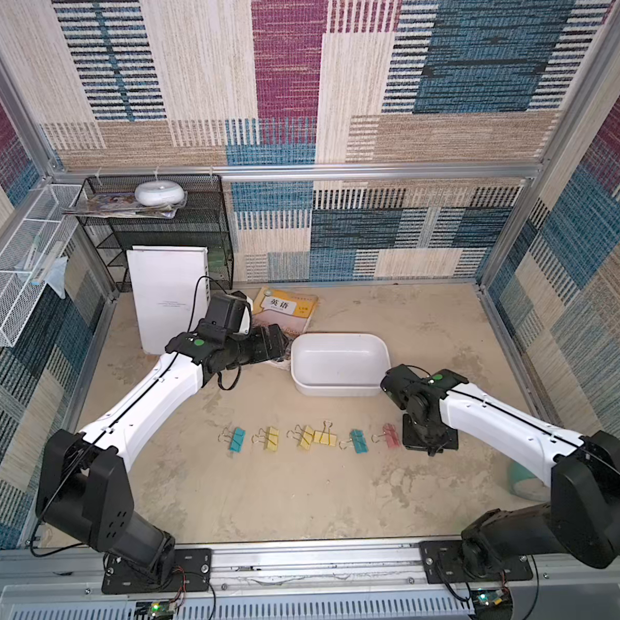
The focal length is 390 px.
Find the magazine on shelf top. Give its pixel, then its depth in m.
(125, 204), 0.920 m
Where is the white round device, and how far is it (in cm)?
(156, 193), 87.6 cm
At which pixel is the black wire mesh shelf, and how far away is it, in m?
(201, 222), 1.100 m
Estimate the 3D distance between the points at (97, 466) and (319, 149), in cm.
81.5
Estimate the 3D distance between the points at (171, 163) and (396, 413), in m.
0.817
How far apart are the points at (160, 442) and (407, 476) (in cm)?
56.7
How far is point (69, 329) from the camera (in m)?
1.042
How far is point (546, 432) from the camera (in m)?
0.487
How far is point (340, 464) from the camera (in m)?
0.880
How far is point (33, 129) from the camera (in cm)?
86.1
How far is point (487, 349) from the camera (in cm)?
108.2
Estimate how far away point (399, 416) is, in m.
0.951
